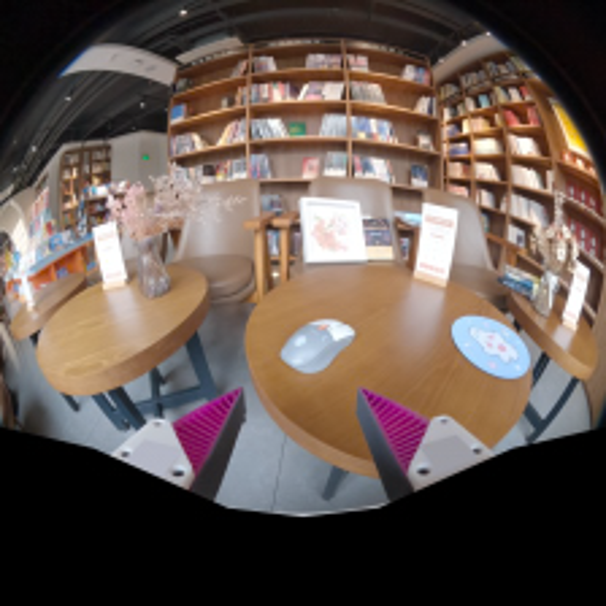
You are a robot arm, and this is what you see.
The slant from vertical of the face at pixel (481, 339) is 89°.
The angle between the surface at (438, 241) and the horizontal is 89°.
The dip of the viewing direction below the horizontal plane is 28°.
